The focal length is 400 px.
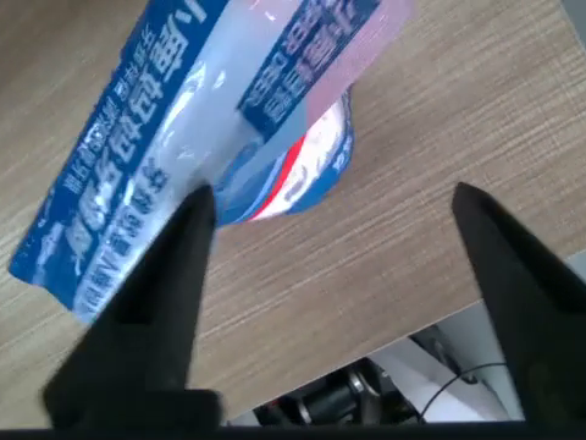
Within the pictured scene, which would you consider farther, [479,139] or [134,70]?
[479,139]

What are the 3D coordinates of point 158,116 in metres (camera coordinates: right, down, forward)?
(-0.036, -0.028, 0.108)

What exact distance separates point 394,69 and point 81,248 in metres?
0.19

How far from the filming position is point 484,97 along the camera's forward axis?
22.6 cm

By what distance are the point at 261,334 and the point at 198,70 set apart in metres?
0.21

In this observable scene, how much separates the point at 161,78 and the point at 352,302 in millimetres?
195

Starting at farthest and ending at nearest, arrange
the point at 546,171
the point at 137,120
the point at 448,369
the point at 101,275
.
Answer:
the point at 448,369
the point at 546,171
the point at 101,275
the point at 137,120

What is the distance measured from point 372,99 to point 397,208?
0.07 meters

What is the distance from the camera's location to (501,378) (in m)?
1.08

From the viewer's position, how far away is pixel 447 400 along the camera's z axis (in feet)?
2.83

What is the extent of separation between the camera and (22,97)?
0.28m

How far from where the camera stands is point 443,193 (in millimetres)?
239

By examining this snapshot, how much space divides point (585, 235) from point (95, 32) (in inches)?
12.86

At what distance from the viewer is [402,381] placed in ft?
2.80

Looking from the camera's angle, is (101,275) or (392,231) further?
(392,231)

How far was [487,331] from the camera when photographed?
3.485ft

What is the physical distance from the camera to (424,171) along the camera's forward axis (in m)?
0.24

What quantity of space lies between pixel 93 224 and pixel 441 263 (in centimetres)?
19.8

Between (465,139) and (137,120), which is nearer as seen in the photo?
(137,120)

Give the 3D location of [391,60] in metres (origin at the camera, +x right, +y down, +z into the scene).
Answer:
(0.057, -0.093, 0.231)

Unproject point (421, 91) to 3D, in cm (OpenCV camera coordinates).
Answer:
(7.5, -7.5, 23.1)

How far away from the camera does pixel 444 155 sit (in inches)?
9.25

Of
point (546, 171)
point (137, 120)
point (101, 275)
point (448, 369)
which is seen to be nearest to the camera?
point (137, 120)
